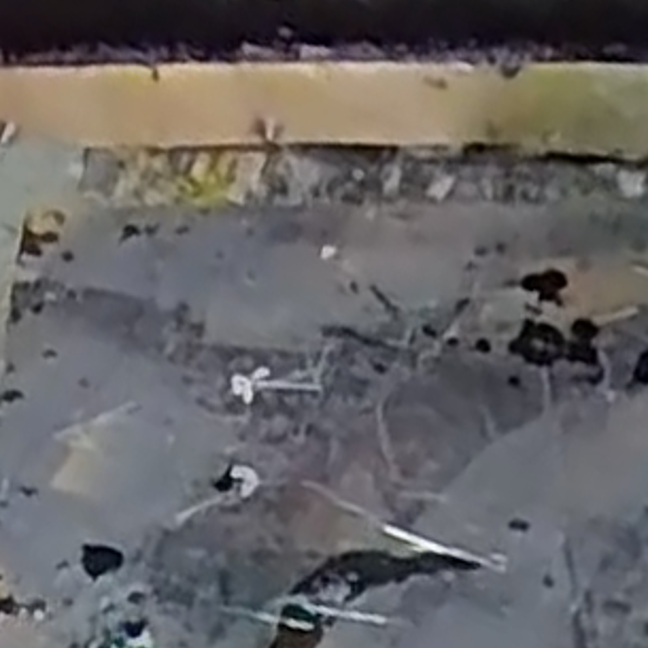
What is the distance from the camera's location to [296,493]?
78.2 cm

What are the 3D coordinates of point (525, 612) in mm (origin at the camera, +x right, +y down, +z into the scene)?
(94, 135, 737)

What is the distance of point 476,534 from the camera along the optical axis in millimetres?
766

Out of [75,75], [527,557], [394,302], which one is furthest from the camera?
[75,75]

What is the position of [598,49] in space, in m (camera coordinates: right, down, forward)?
(0.164, -0.164, 0.943)

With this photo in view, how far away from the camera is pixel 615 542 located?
0.763 meters

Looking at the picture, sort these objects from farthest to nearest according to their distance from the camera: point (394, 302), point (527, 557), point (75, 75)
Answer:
point (75, 75) > point (394, 302) > point (527, 557)

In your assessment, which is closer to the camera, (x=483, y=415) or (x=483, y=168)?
(x=483, y=415)

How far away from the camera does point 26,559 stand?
74.9cm

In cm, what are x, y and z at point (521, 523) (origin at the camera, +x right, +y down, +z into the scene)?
(9.6, 9.7, 77.0)

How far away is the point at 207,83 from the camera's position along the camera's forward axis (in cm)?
95.7

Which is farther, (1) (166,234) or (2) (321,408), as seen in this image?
(1) (166,234)

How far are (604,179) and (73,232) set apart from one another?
32.9 centimetres

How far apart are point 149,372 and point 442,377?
0.157 metres

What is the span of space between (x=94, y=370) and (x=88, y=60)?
0.226m

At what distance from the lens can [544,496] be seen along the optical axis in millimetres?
783

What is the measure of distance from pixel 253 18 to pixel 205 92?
58mm

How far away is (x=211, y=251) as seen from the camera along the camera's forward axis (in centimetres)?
89.2

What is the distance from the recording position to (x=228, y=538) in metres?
0.761

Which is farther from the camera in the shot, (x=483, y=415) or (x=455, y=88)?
(x=455, y=88)

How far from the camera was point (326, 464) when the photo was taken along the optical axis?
2.611 ft

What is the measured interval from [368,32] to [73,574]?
1.248 feet

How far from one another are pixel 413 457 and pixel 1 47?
0.374 meters
